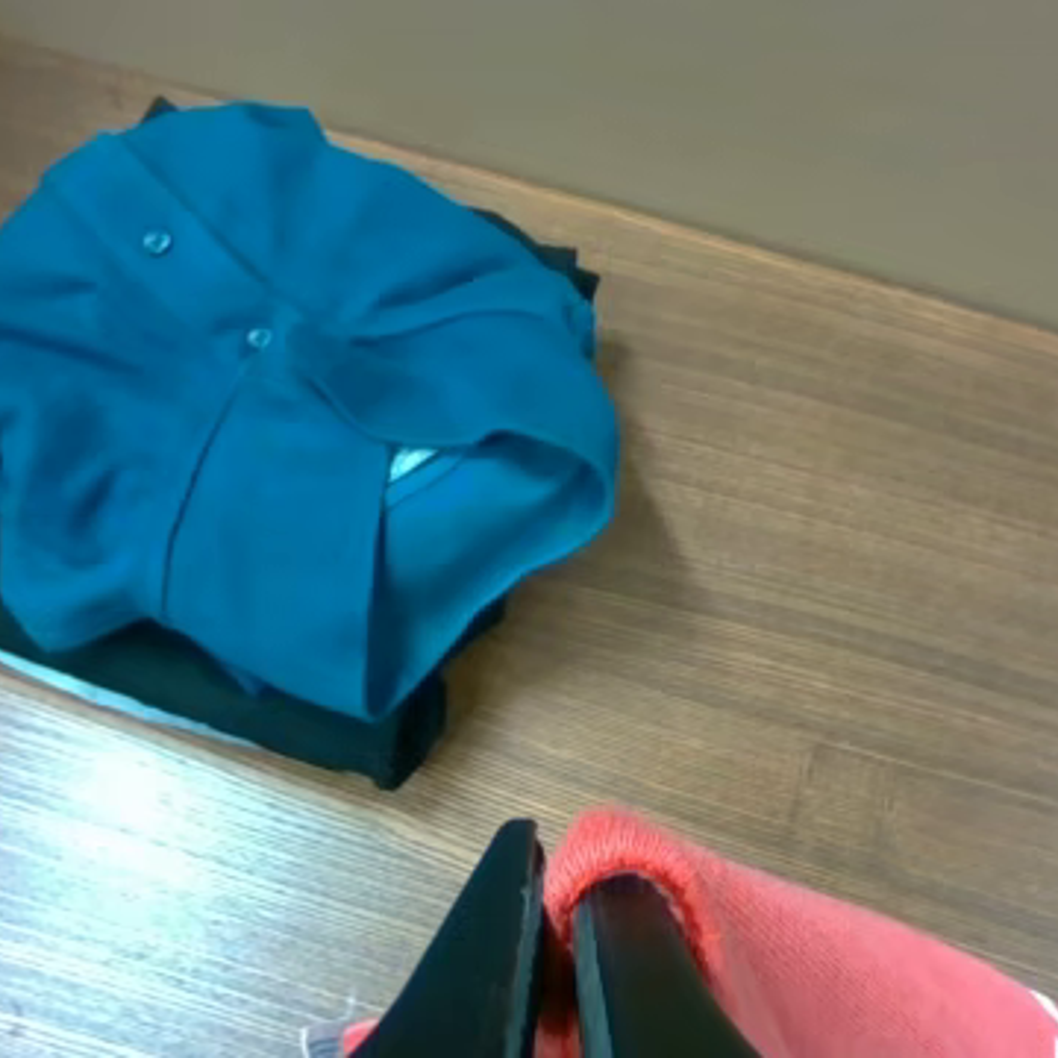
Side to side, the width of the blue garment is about 23.7 centimeters.
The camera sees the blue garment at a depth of 38.0 centimeters.
